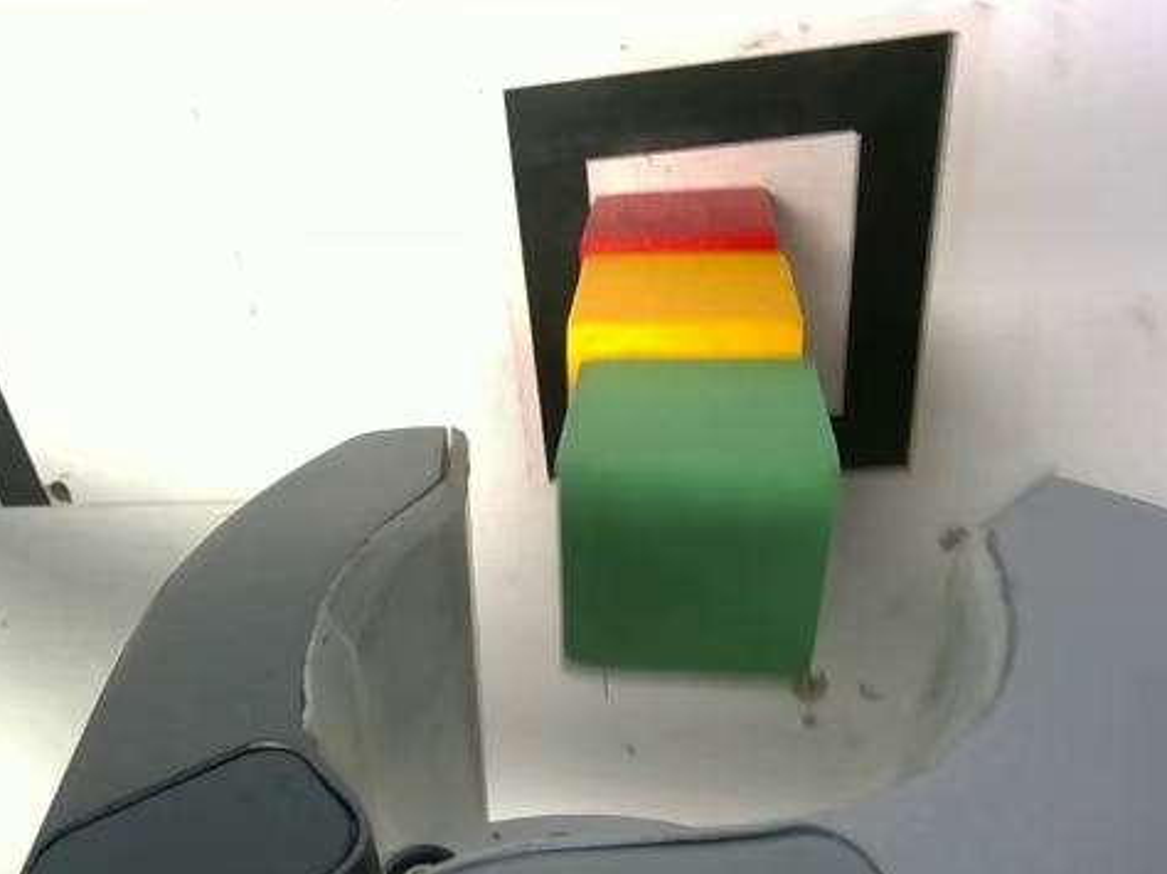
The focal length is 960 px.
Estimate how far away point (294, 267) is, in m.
0.260
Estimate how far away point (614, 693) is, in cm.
31.9
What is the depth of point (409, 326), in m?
0.263
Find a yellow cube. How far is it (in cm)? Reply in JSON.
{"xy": [646, 304], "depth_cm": 17.7}
